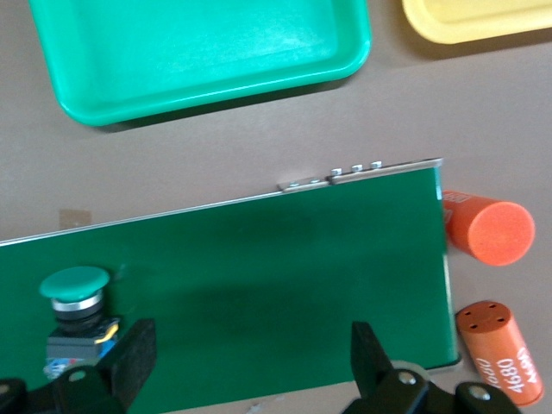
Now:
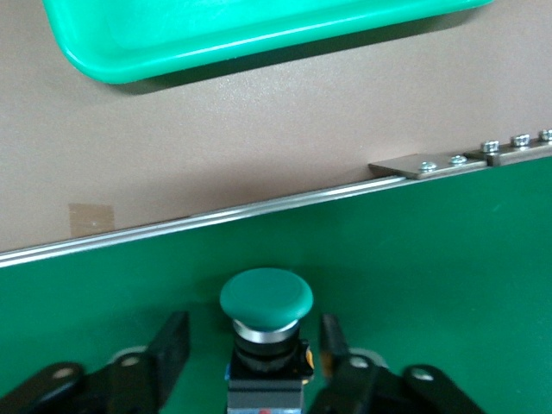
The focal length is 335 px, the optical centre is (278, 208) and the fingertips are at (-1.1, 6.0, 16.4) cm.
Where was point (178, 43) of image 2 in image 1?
[139, 99]
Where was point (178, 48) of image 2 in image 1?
[138, 103]
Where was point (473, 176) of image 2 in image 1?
[317, 191]
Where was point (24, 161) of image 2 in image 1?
[29, 178]
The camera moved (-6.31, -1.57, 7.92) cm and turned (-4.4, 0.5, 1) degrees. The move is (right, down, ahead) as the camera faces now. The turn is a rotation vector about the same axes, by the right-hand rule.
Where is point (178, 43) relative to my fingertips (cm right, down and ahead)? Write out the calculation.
In image 1: (139, 99)
Lens distortion: small
Corrected for the turn = (139, 99) rotated by (4.4, -0.5, -1) degrees = (129, 72)
Disparity in x = 129 - 178 = -49 px
Pixels from centre = 129 - 278 = -149 px
Depth = (focal length * move right - pixels from centre * move ahead) / disparity = (335 * (-6.31) - (-149) * 7.92) / (-49) = (-2113.85 - (-1180.08)) / (-49) = -933.77 / (-49) = 19.1 cm
Right of the camera = (x - centre x) * depth / focal length = (178 - 278) * 19.1 / 335 = -5.7 cm
Down from the camera = (y - centre y) * depth / focal length = (43 - 208) * 19.1 / 335 = -9.4 cm
Offset = (right, down, depth) - fingertips = (-5.7, -9.4, 19.1) - (-1.1, 6.0, 16.4) = (-4.6, -15.4, 2.7) cm
Between the fingers? no
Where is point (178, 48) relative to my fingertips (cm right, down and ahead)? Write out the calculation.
In image 1: (138, 103)
Lens distortion: small
Corrected for the turn = (138, 103) rotated by (4.4, -0.5, -1) degrees = (129, 76)
Disparity in x = 129 - 178 = -49 px
Pixels from centre = 129 - 278 = -149 px
Depth = (focal length * move right - pixels from centre * move ahead) / disparity = (335 * (-6.31) - (-149) * 7.92) / (-49) = (-2113.85 - (-1180.08)) / (-49) = -933.77 / (-49) = 19.1 cm
Right of the camera = (x - centre x) * depth / focal length = (178 - 278) * 19.1 / 335 = -5.7 cm
Down from the camera = (y - centre y) * depth / focal length = (48 - 208) * 19.1 / 335 = -9.1 cm
Offset = (right, down, depth) - fingertips = (-5.7, -9.1, 19.1) - (-1.1, 6.0, 16.4) = (-4.6, -15.1, 2.7) cm
Between the fingers? no
